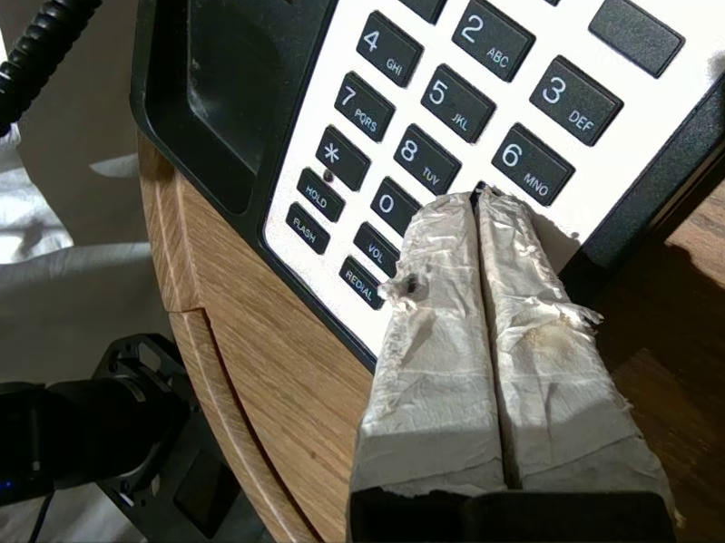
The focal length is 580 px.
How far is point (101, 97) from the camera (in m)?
0.539
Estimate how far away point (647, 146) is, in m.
0.103
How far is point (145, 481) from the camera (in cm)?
52.3
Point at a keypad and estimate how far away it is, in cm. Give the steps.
Position in the image: (491, 38)
Opposite edges: (477, 60), (508, 16)
Span in pixels = sqrt((508 - 477)**2 + (60 - 16)**2) = 54 px
Physical span ~ 1.0 cm
Distance = focal length * physical span / span in pixels = 580 * 1.0 / 54 = 10.7 cm
